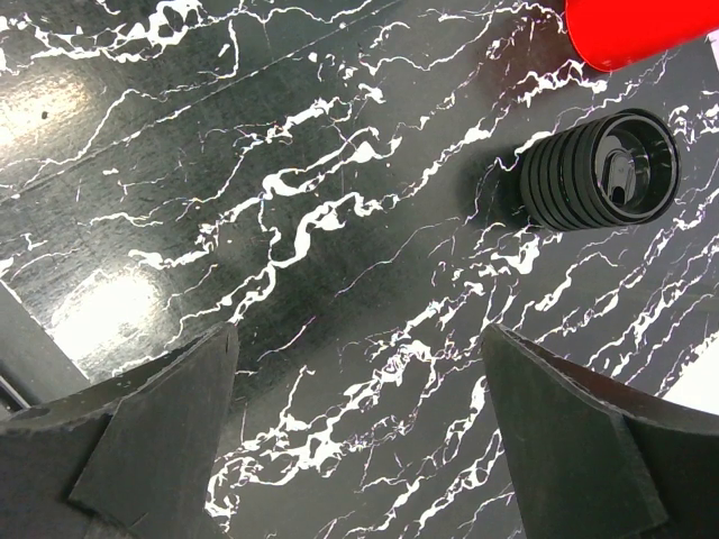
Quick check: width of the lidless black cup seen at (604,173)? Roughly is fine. Approximately 3 inches
